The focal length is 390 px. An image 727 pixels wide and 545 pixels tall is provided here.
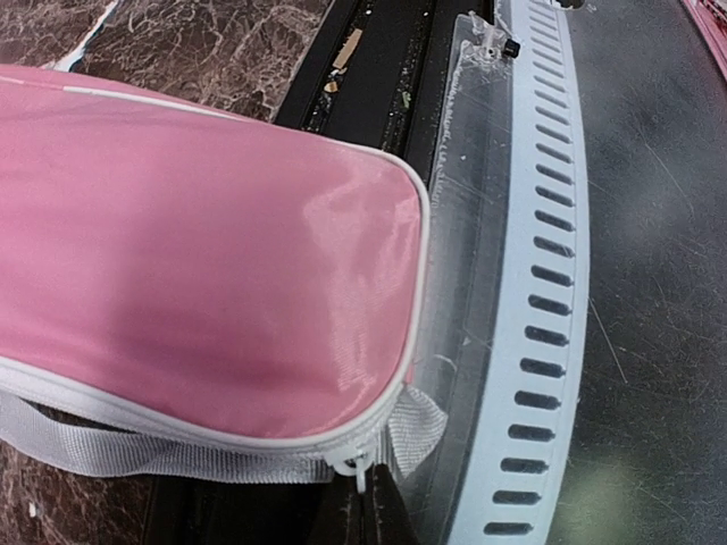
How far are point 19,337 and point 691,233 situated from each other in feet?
0.92

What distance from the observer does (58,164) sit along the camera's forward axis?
105 mm

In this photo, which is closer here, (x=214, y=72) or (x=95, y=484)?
(x=95, y=484)

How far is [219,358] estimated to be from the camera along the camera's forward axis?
97 millimetres

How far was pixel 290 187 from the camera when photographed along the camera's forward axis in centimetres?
11.4

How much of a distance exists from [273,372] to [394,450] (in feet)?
0.13

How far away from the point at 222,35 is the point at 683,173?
9.56 inches

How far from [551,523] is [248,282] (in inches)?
4.92

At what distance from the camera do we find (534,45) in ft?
0.53

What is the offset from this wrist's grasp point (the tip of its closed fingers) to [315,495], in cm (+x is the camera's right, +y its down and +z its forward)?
(-1.3, 0.8, 0.5)

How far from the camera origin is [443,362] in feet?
0.36

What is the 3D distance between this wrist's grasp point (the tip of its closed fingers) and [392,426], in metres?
0.02

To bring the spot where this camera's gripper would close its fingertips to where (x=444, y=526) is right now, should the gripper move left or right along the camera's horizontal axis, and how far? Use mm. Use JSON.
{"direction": "right", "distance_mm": 25}

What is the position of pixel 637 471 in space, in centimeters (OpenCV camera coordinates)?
(10.9, 7.6, 10.8)

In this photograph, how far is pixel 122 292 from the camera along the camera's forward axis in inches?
3.78

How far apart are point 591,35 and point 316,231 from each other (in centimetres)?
21.5

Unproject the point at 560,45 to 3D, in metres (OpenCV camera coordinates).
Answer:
(0.112, -0.124, 0.166)

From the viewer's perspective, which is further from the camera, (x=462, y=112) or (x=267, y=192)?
(x=462, y=112)

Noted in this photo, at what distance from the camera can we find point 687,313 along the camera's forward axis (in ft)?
0.43

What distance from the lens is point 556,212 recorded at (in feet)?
0.43

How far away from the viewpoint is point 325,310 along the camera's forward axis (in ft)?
0.34

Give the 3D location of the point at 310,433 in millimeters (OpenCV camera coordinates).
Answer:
(-11, 41, 94)

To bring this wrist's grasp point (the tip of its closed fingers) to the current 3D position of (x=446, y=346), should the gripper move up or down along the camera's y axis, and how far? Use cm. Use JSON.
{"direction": "up", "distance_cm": 3.2}

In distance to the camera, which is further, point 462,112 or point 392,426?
point 462,112

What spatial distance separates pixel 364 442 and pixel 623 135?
0.596 feet
